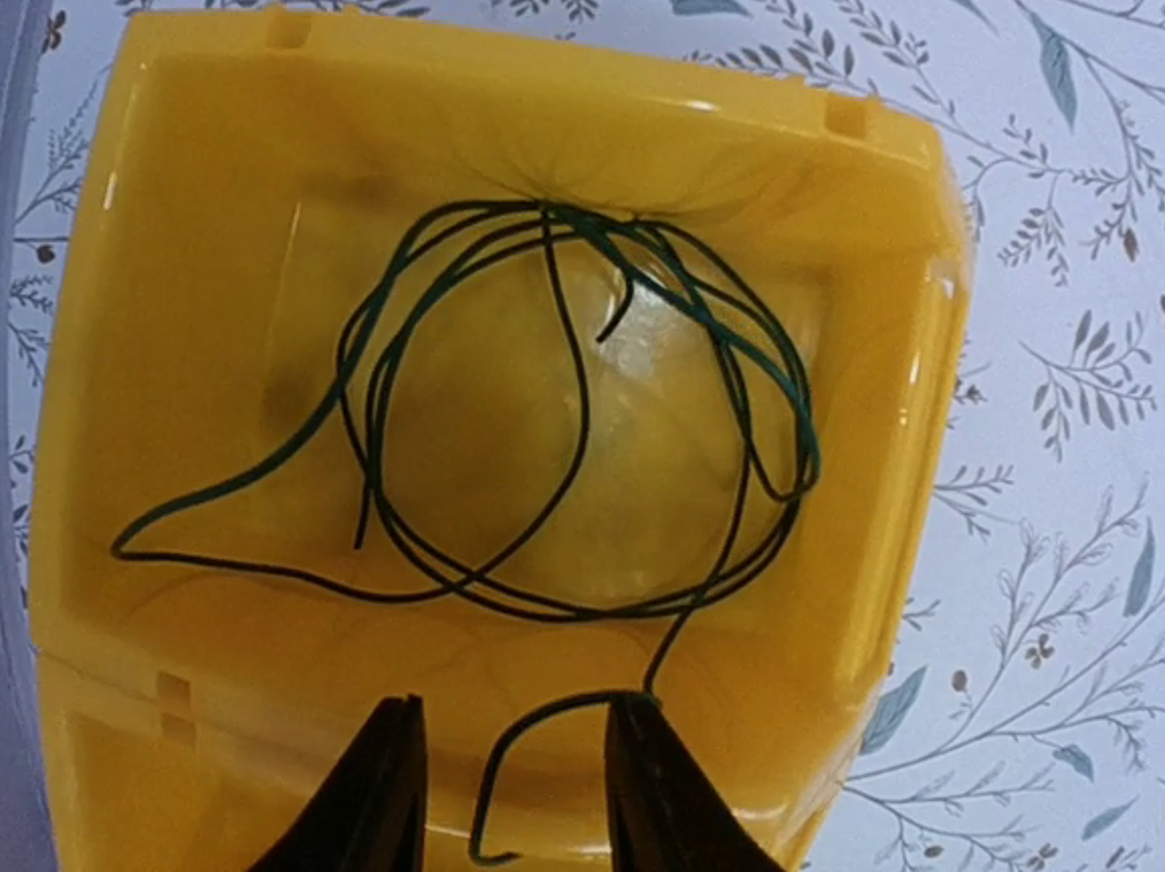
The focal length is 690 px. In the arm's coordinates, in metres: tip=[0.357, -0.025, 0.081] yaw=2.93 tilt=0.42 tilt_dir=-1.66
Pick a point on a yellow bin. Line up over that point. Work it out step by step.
Yellow bin: pixel (271, 146)
Where the gripper would land: (534, 572)
Offset right in the image ~ -0.052 m
Offset up in the image ~ 0.099 m
Image right, in the arm's axes = (cos(yaw), sin(yaw)) = (cos(2.93), sin(2.93)) = (-0.978, 0.210)
Image up, in the arm's axes = (-sin(yaw), cos(yaw)) = (-0.210, -0.978)
Move = offset right * image right + offset up * image up = -0.052 * (-0.978, 0.210) + 0.099 * (-0.210, -0.978) = (0.030, -0.108) m
Target = tip + move = (0.357, -0.025) + (0.030, -0.108) = (0.387, -0.133) m
Distance to move = sqrt(0.030**2 + (-0.108)**2) = 0.112 m
Lined up already (within 0.02 m)? 0.112 >= 0.02, so no
